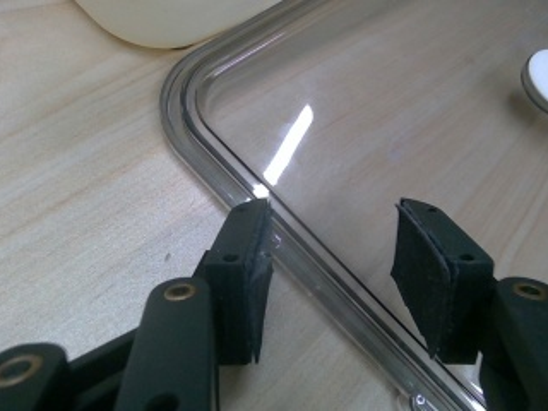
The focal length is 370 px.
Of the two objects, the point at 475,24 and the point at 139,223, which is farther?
the point at 475,24

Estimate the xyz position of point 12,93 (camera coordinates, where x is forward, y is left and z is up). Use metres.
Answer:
(0.120, 0.081, 0.035)

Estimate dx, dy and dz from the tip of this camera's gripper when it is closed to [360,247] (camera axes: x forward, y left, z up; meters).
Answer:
(0.010, -0.012, -0.006)

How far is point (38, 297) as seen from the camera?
9.7 cm

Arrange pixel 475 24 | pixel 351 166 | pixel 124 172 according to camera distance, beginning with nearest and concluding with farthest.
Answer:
pixel 124 172
pixel 351 166
pixel 475 24

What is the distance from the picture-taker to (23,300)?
9.6cm

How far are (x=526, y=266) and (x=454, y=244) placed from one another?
0.086 m

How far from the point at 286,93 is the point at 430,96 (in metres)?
0.070

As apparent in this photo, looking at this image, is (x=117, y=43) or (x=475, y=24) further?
(x=475, y=24)

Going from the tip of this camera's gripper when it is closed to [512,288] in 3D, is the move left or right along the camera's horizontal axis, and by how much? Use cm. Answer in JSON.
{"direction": "right", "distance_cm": 2.6}

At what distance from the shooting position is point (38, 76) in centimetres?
12.5

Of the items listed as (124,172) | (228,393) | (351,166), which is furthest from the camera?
(351,166)

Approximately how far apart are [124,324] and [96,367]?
0.036m

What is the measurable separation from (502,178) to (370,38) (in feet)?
0.289

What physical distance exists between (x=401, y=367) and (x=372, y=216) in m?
0.049

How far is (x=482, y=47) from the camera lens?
0.637ft

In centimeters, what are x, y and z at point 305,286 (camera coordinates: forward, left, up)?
(11.2, -1.0, -2.5)

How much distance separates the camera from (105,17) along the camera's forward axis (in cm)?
12.9

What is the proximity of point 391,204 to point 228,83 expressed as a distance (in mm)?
76

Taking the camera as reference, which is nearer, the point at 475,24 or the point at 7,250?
the point at 7,250

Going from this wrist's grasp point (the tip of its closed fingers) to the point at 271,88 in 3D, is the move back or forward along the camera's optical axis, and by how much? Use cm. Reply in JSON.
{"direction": "forward", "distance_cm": 3.3}

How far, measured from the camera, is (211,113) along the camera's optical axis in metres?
0.133

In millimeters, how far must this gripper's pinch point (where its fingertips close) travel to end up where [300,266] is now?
14

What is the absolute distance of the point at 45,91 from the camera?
0.123 m

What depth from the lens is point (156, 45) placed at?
13.5 cm

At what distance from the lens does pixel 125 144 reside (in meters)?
0.121

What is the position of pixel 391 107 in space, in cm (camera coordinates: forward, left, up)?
(15.6, -5.0, 4.2)
